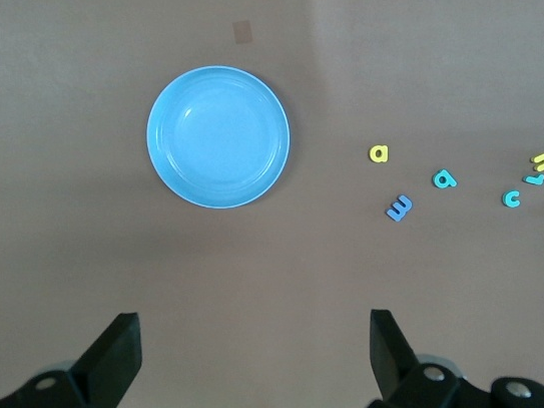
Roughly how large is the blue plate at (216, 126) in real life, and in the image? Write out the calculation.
Real size ≈ 19.8 cm
Opposite edges: (217, 66), (217, 208)
Size in the image = 208 − 66 = 142 px
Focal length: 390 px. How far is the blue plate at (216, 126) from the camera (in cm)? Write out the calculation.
Depth = focal length × real size / size in the image = 390 × 19.8 / 142 = 54.4 cm
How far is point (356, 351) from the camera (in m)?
0.624
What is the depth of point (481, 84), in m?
0.551
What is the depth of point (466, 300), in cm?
60.9
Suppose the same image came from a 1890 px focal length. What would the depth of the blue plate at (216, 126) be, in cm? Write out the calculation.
Depth = focal length × real size / size in the image = 1890 × 19.8 / 142 = 263.5 cm
